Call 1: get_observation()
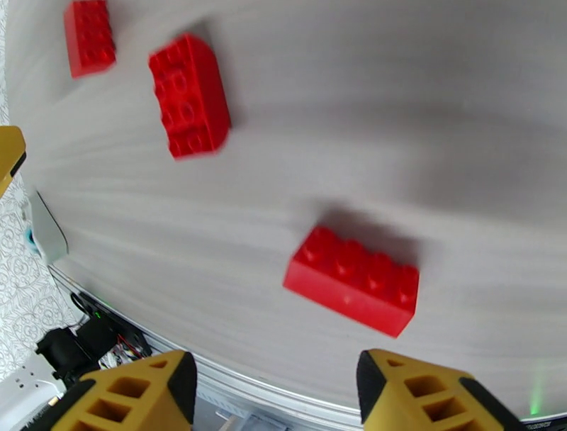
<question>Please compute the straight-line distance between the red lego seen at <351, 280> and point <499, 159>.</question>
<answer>It comes to 0.09 metres.</answer>
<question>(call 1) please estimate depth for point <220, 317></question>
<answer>The camera is 0.24 metres from point <220, 317>.</answer>
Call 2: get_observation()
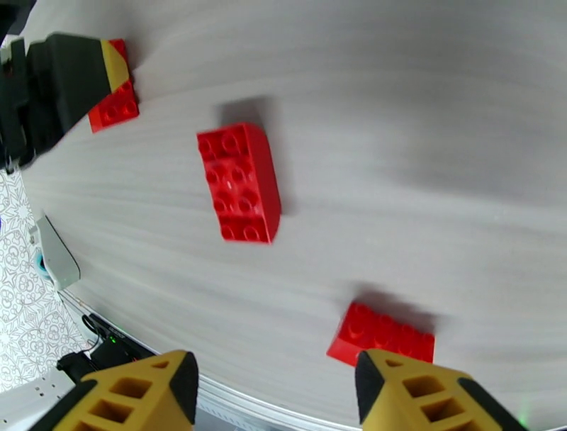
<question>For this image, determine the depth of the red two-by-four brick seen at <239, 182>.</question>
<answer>Roughly 0.14 metres from the viewpoint.</answer>
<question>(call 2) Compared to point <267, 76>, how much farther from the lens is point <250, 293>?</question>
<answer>It's 0.07 metres deeper.</answer>
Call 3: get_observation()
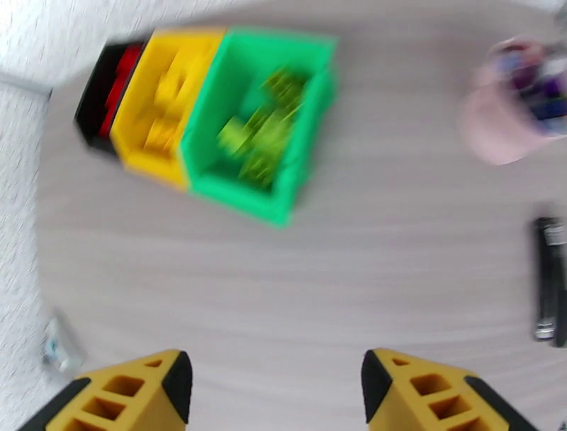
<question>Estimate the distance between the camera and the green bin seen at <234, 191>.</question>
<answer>Estimated at 0.30 metres.</answer>
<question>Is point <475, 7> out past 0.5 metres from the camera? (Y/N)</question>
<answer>N</answer>
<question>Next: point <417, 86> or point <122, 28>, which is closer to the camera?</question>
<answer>That would be point <417, 86>.</answer>
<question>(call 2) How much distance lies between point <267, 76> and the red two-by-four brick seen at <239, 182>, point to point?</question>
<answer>Best guess: 0.06 metres.</answer>
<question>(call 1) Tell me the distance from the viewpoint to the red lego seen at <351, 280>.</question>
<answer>0.13 metres, roughly.</answer>
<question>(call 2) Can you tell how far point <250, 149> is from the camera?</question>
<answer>0.14 metres.</answer>
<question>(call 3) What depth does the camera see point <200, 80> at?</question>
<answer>Roughly 0.31 metres.</answer>
